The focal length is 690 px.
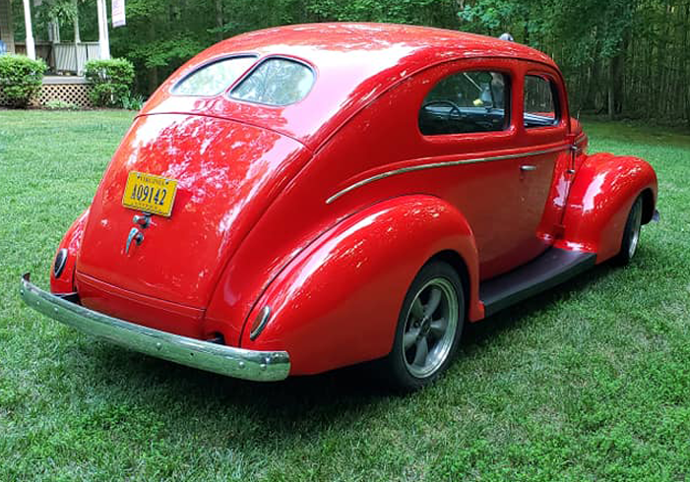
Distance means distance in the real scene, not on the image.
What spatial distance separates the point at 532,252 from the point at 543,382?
4.05ft

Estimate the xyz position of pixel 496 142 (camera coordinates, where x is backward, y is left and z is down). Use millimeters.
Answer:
(-3818, -850, -555)

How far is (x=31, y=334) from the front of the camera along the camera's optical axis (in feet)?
12.2

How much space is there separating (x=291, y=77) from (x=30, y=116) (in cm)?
1186

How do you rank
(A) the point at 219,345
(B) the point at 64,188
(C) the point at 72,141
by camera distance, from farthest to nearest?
1. (C) the point at 72,141
2. (B) the point at 64,188
3. (A) the point at 219,345

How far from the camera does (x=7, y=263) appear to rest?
4778 millimetres

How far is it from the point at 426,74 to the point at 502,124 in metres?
0.83

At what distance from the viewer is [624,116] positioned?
18.4 metres

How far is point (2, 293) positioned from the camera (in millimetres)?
4250

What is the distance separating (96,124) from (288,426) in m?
10.9

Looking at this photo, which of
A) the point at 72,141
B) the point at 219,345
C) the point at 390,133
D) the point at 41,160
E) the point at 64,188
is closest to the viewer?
the point at 219,345

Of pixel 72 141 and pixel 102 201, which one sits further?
pixel 72 141

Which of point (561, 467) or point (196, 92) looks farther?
point (196, 92)

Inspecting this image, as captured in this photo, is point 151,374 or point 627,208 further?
point 627,208

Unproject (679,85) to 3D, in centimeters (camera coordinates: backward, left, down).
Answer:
(-1767, -882, -411)

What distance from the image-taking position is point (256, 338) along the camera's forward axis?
2639mm

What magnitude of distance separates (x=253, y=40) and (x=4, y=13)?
1690 centimetres

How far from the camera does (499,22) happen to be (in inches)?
608

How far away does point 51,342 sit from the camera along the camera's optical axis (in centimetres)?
364

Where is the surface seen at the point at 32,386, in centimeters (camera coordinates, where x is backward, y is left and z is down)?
(-319, 139, 64)

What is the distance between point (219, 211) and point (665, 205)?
585 cm

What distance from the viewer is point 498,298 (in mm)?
3701

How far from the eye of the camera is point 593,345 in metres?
3.76
